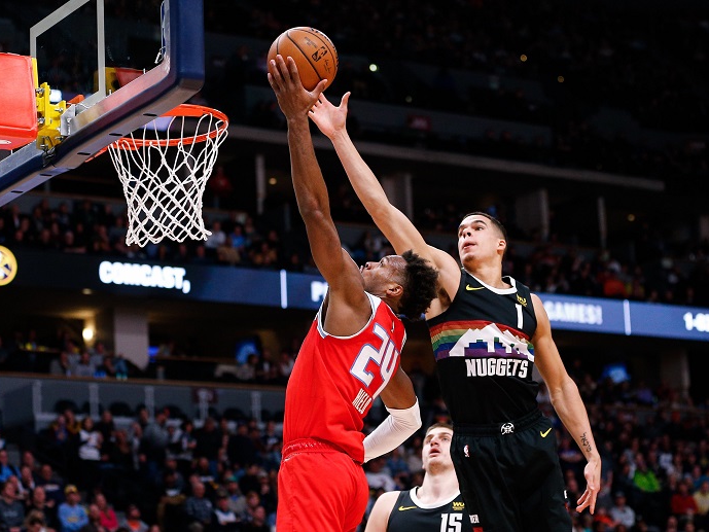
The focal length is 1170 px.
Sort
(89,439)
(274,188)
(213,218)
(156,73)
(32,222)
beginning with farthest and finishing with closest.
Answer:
1. (274,188)
2. (213,218)
3. (32,222)
4. (89,439)
5. (156,73)

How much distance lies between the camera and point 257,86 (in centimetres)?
2582

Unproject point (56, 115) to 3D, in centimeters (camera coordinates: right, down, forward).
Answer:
(-169, -85, 664)

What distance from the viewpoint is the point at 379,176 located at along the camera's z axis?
28.0 m

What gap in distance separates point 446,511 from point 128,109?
10.7ft

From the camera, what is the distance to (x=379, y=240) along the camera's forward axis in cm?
2462

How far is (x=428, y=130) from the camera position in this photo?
28.2 meters

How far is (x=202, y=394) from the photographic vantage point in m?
19.8

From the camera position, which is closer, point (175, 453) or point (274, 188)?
point (175, 453)

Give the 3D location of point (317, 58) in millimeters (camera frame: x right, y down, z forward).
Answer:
(-175, -982, 5536)

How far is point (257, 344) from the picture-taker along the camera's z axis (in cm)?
2565

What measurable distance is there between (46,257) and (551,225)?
1497 centimetres

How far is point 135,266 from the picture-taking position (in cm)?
2011

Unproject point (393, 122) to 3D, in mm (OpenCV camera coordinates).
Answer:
(934, -3415, 27966)

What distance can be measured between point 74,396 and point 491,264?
42.7 feet

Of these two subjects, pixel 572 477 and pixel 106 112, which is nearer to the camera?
pixel 106 112

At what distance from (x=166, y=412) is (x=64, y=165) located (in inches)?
442

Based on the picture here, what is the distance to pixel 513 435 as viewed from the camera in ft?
20.1

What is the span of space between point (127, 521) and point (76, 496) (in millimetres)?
730

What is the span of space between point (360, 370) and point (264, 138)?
803 inches

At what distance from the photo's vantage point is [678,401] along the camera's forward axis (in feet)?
88.7

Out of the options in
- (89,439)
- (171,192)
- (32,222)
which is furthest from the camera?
(32,222)
